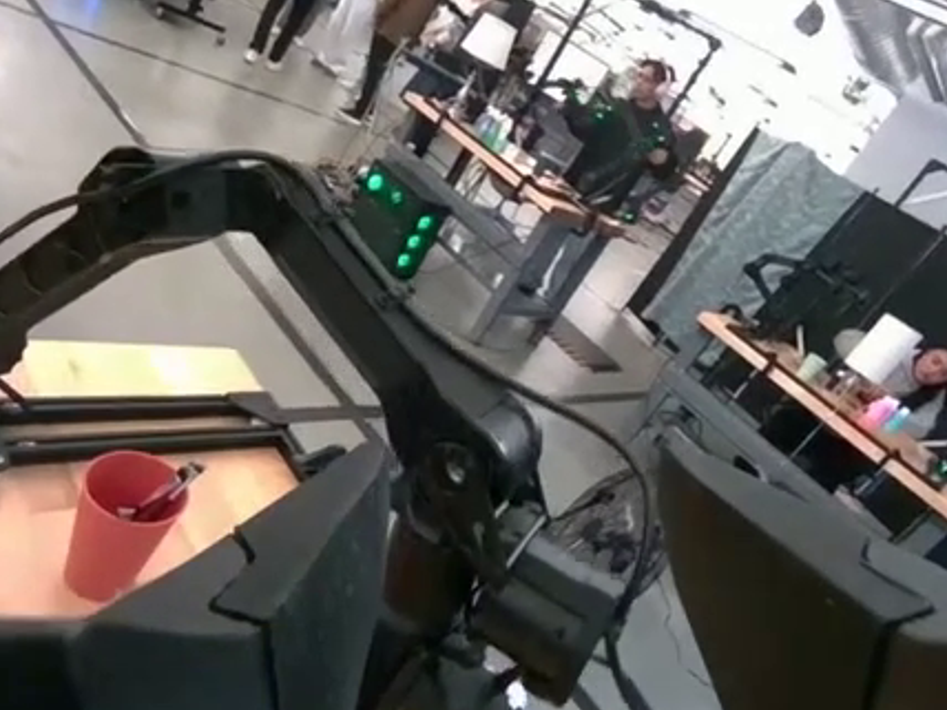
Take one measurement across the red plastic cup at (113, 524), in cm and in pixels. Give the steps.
Physical span ≈ 12.4 cm
Edge pixels: (73, 591), (154, 457)
Span in the image = √((154 − 73)² + (591 − 457)²) = 157 px
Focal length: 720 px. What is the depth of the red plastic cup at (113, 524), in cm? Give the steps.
Distance from the camera = focal length × physical span ÷ span in the image = 720 × 12.4 ÷ 157 = 56.9 cm
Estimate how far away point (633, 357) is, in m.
4.91
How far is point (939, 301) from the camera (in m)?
3.84
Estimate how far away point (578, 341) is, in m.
4.58
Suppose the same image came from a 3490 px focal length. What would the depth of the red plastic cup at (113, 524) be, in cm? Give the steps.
Distance from the camera = focal length × physical span ÷ span in the image = 3490 × 12.4 ÷ 157 = 275.6 cm
